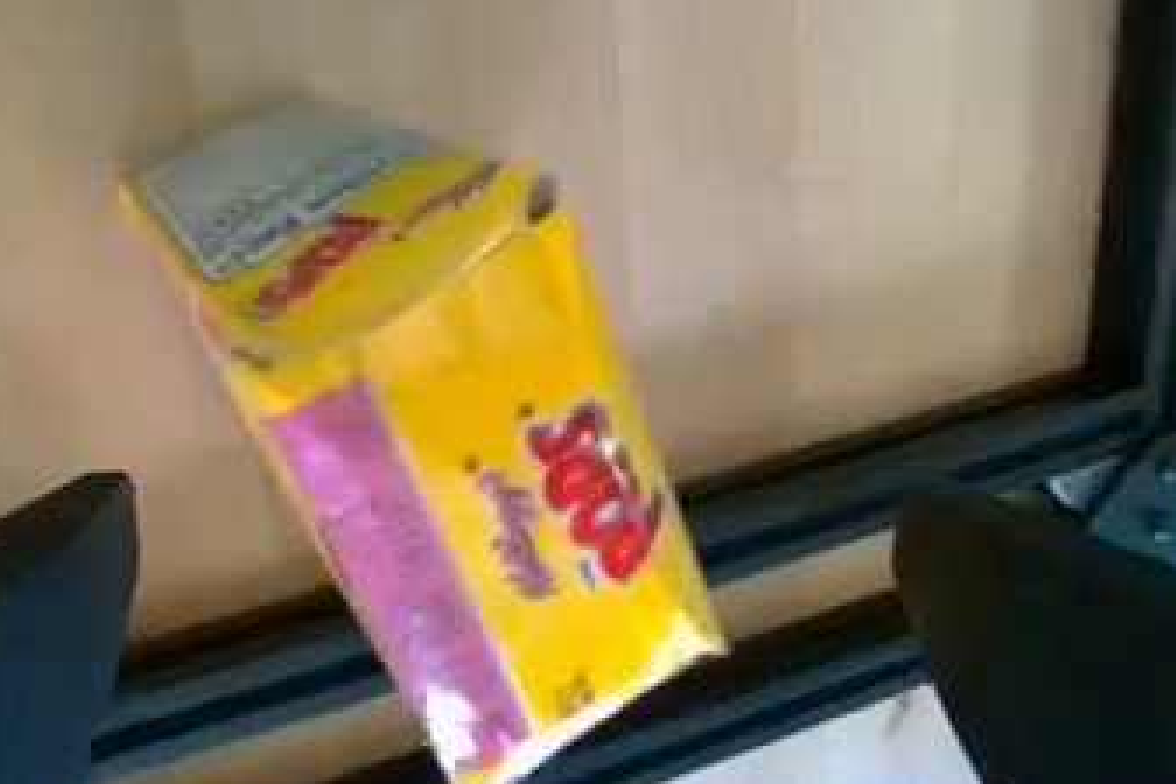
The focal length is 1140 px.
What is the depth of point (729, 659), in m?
0.313
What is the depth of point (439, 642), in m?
0.136
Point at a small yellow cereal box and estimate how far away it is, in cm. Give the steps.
Location: (369, 250)
Endpoints: (294, 500), (607, 328)
Size in pixels = √((607 - 294)² + (500 - 328)²) = 357 px
Actual size ≈ 4.1 cm
Depth = focal length · actual size / size in pixels = 1140 · 4.1 / 357 = 13.1 cm
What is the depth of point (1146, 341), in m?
0.316
